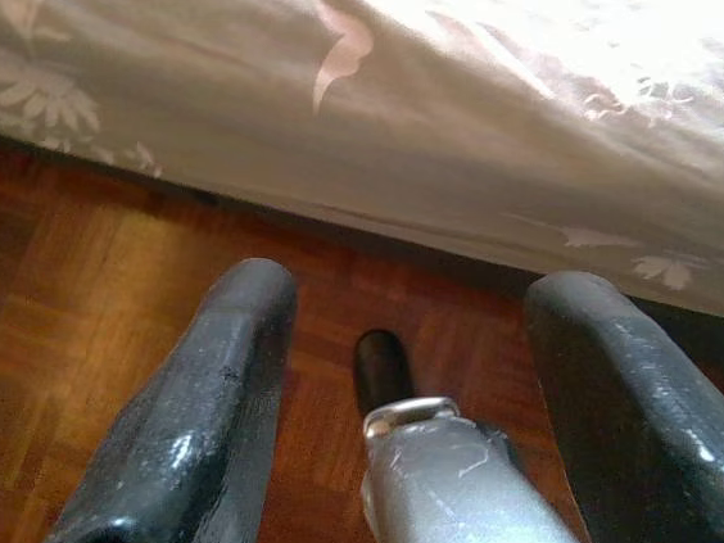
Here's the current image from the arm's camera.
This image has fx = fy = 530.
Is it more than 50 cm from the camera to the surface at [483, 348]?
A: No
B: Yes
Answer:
B
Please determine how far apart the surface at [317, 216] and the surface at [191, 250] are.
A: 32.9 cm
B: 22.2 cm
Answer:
A
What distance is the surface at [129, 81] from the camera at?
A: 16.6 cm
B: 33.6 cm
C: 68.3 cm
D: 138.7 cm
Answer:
B
